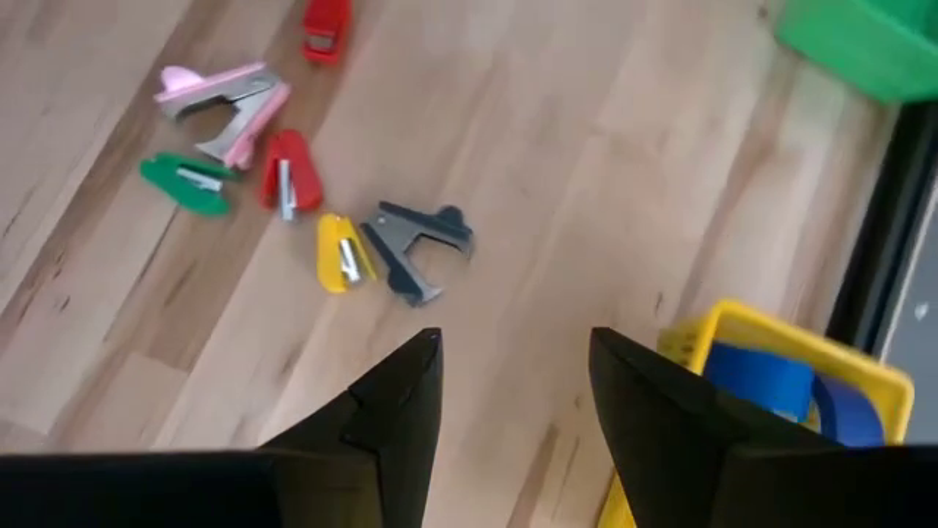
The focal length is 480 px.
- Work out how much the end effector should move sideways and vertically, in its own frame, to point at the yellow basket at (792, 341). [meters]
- Right by 0.136 m and down by 0.055 m.
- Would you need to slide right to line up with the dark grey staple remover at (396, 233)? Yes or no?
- No.
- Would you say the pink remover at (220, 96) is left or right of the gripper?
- Left.
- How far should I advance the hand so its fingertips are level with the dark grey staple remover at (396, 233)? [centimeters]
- 13.0 cm.
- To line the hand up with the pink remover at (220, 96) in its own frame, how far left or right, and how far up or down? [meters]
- Left by 0.137 m and up by 0.052 m.
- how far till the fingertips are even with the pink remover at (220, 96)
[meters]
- 0.148 m.
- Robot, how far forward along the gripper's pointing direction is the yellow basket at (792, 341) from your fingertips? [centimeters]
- 9.8 cm.
